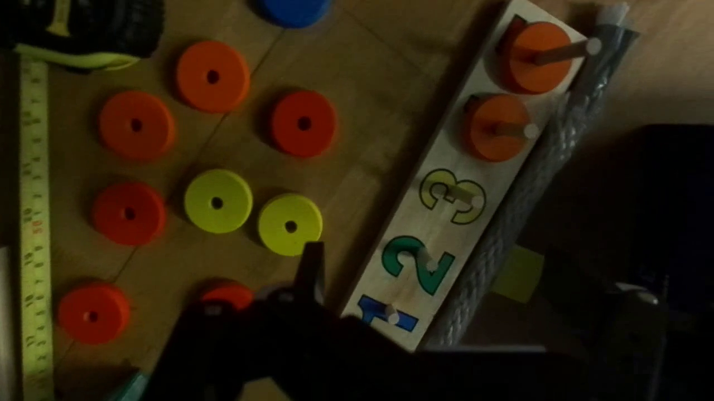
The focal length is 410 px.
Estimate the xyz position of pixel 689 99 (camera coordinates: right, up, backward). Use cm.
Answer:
(20.5, 6.4, -25.4)

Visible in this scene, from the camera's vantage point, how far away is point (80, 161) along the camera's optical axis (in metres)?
0.230

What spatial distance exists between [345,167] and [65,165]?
15.7 cm

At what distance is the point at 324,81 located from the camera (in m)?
0.232

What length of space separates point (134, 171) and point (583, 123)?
0.257 m

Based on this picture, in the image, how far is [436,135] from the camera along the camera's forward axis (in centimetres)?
23.5

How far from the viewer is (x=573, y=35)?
0.229 meters

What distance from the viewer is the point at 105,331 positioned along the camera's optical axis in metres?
0.245

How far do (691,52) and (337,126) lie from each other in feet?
0.717

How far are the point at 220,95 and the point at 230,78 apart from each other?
0.010m

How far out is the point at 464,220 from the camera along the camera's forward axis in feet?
0.805

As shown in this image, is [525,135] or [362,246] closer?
[525,135]

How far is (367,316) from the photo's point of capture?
0.255 meters

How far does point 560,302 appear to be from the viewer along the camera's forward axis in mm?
148

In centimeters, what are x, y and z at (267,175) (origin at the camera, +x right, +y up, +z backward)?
(-5.4, 1.6, -24.1)

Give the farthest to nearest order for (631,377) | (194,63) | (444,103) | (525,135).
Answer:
(444,103) → (194,63) → (525,135) → (631,377)

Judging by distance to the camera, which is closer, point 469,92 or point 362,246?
point 469,92
